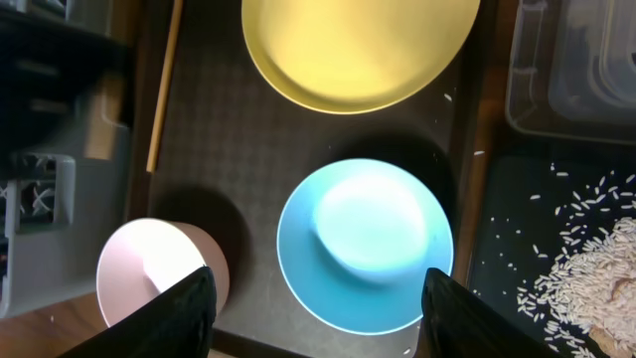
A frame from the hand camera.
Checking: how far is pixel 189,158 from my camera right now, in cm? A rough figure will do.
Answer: The depth is 31 centimeters.
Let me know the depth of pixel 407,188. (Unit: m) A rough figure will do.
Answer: Looks like 0.24 meters.
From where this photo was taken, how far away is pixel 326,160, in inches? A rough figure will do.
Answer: That's 11 inches.
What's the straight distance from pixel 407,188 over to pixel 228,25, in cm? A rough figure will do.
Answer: Estimated: 22 centimeters.
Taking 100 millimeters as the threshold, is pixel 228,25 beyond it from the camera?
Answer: yes
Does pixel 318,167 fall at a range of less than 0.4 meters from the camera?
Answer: yes
